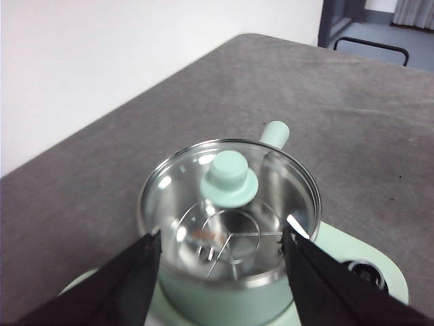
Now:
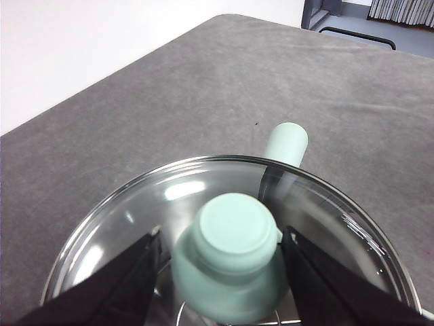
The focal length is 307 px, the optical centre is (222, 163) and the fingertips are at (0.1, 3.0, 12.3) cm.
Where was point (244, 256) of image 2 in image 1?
[232, 173]
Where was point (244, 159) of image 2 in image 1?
[243, 141]
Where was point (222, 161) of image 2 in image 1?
[230, 145]
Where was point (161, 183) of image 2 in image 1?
[197, 154]
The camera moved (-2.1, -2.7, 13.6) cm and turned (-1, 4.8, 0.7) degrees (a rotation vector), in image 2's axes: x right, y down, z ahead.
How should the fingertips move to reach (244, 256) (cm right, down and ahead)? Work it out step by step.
In image 1: (232, 173)
Lens distortion: small
With the camera's turn undone = (232, 173) rotated by (1, -4.8, -0.7) degrees = (206, 168)
Parallax in y = 168 - 256 = -88 px
Pixels from centre = 168 - 163 = 5 px
Depth = (focal length * move down - pixels from centre * move ahead) / parallax = (307 * (-2.7) - 5 * 13.6) / (-88) = (-828.9 - 68) / (-88) = -896.9 / (-88) = 10.2 cm
Right of the camera = (x - centre x) * depth / focal length = (244 - 222) * 10.2 / 307 = 0.7 cm
Down from the camera = (y - centre y) * depth / focal length = (256 - 163) * 10.2 / 307 = 3.1 cm
From the fingertips = (right, down, depth) - fingertips = (0.7, 3.1, 10.2) - (0.1, 3.0, 12.3) = (0.6, 0.1, -2.1) cm
Between the fingers? yes
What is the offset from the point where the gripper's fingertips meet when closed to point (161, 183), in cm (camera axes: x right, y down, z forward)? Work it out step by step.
In image 1: (197, 154)
Lens distortion: small
With the camera's turn undone = (197, 154) rotated by (1, -4.8, -0.7) degrees = (171, 149)
Parallax in y = 149 - 183 = -34 px
Pixels from centre = 149 - 163 = -14 px
Depth = (focal length * move down - pixels from centre * move ahead) / parallax = (307 * (-2.7) - (-14) * 13.6) / (-34) = (-828.9 - (-190.4)) / (-34) = -638.5 / (-34) = 18.8 cm
Right of the camera = (x - centre x) * depth / focal length = (161 - 222) * 18.8 / 307 = -3.7 cm
Down from the camera = (y - centre y) * depth / focal length = (183 - 163) * 18.8 / 307 = 1.2 cm
From the fingertips = (right, down, depth) - fingertips = (-3.7, 1.2, 18.8) - (0.1, 3.0, 12.3) = (-3.8, -1.8, 6.5) cm
Between the fingers? no
